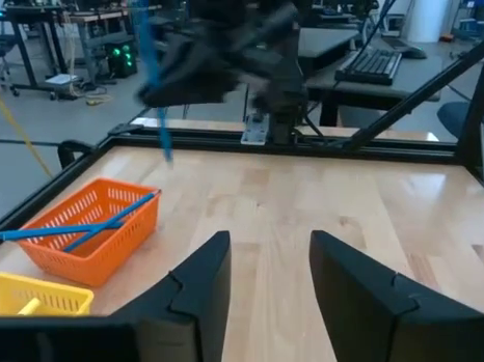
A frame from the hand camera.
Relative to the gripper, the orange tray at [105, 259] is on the left.
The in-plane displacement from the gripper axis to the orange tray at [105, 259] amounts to 16.5 centimetres to the left and 14.7 centimetres down.
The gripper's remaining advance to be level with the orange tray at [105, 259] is 23.0 centimetres.
